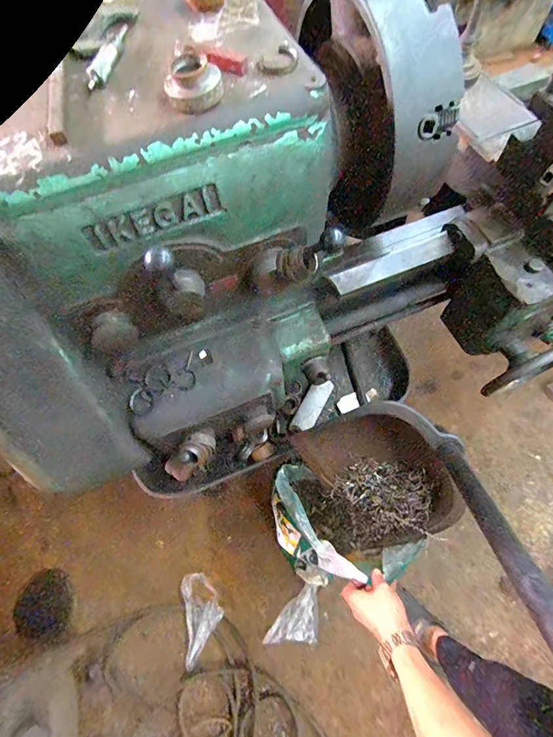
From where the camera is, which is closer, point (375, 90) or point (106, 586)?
point (375, 90)

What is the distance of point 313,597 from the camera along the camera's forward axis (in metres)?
1.08

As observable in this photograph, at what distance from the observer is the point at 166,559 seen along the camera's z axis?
3.685 ft

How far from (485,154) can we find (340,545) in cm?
79.8

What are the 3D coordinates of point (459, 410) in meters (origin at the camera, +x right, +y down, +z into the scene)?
(0.625, 0.145, 1.301)

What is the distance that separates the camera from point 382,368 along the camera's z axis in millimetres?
911

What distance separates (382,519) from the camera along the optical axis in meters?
0.70

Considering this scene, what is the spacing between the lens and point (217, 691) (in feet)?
3.25

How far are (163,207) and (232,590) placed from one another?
1049 mm

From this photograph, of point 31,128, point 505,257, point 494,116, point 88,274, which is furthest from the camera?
point 494,116

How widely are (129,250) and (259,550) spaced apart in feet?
3.17

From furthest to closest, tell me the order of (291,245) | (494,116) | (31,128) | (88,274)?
(494,116) → (291,245) → (88,274) → (31,128)

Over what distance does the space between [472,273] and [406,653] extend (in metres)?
0.58

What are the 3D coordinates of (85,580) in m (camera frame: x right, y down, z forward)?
(-0.569, 0.632, 1.136)

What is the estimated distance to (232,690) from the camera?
99.4cm

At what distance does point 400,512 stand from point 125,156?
26.76 inches

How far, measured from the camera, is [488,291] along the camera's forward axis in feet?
2.17

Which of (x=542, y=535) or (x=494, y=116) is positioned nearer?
(x=494, y=116)

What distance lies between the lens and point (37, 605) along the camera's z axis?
1084mm

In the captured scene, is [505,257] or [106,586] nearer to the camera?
[505,257]

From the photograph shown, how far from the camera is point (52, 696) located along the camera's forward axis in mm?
907

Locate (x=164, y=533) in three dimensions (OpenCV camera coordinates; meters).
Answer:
(-0.334, 0.493, 1.138)

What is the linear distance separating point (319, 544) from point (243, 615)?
57.6 cm
